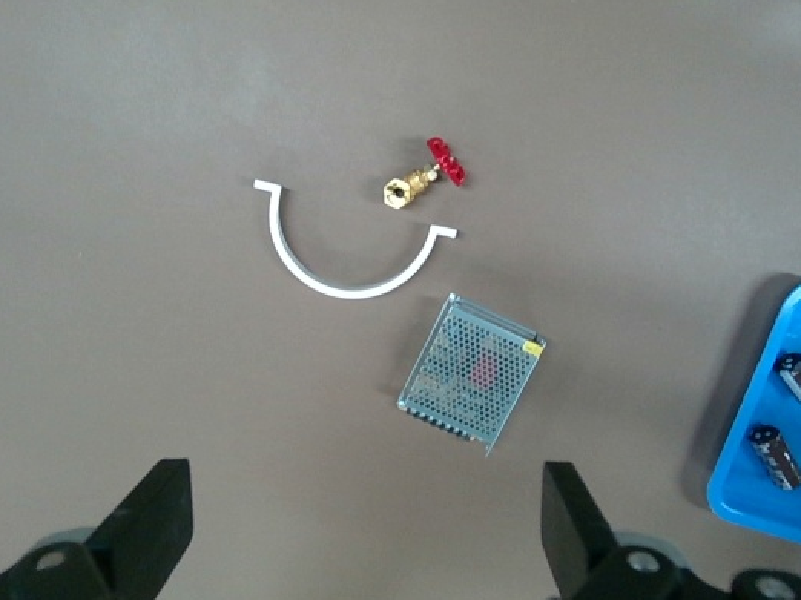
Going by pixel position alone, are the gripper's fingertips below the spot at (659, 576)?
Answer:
no
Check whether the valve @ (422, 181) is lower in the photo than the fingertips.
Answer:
no
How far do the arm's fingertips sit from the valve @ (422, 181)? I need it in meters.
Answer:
0.418
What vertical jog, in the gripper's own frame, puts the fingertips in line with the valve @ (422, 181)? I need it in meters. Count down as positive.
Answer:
-0.108
